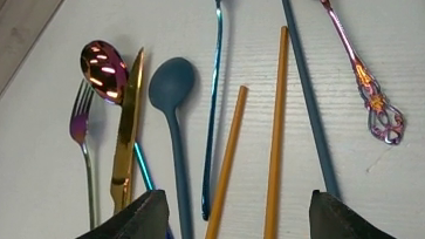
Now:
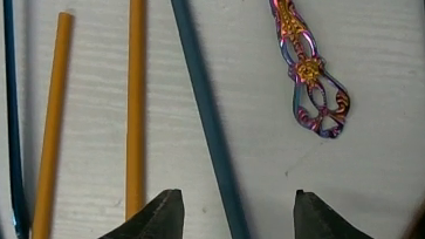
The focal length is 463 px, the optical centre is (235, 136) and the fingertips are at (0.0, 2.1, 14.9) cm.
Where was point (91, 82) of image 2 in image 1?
[254, 122]
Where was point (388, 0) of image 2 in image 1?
[422, 61]
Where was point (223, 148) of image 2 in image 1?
[327, 155]
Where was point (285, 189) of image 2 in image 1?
[367, 181]
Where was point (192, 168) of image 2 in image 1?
[309, 168]
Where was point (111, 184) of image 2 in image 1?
[260, 182]
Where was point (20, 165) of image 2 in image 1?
[209, 173]
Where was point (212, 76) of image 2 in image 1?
[321, 113]
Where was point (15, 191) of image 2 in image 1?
[204, 189]
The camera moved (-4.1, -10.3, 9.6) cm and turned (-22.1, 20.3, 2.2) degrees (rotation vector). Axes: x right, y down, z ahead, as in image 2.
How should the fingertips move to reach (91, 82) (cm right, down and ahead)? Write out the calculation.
In image 1: (254, 122)
Lens distortion: small
Without the rotation = (254, 122) rotated by (22.1, -20.3, -2.2) degrees = (72, -74)
Shift in y = -74 - 82 = -156 px
Pixels from centre = -74 - 136 = -210 px
Depth = (focal length * move down - pixels from centre * move ahead) / shift = (463 * (-10.3) - (-210) * 9.6) / (-156) = (-4768.9 - (-2016)) / (-156) = -2752.9 / (-156) = 17.6 cm
Right of the camera = (x - centre x) * depth / focal length = (91 - 235) * 17.6 / 463 = -5.5 cm
Down from the camera = (y - centre y) * depth / focal length = (82 - 136) * 17.6 / 463 = -2.1 cm
Offset = (right, down, depth) - fingertips = (-5.5, -2.1, 17.6) - (0.0, 2.1, 14.9) = (-5.5, -4.2, 2.7) cm
If I closed now, would that point be between the fingertips? no
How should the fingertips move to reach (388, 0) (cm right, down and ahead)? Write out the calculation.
In image 1: (422, 61)
Lens distortion: small
Without the rotation = (422, 61) rotated by (22.1, -20.3, -2.2) degrees = (254, -137)
Shift in y = -137 - 0 = -137 px
Pixels from centre = -137 - 136 = -273 px
Depth = (focal length * move down - pixels from centre * move ahead) / shift = (463 * (-10.3) - (-273) * 9.6) / (-137) = (-4768.9 - (-2620.8)) / (-137) = -2148.1 / (-137) = 15.7 cm
Right of the camera = (x - centre x) * depth / focal length = (388 - 235) * 15.7 / 463 = 5.2 cm
Down from the camera = (y - centre y) * depth / focal length = (0 - 136) * 15.7 / 463 = -4.6 cm
Offset = (right, down, depth) - fingertips = (5.2, -4.6, 15.7) - (0.0, 2.1, 14.9) = (5.2, -6.7, 0.8) cm
If I closed now, would that point be between the fingertips? no
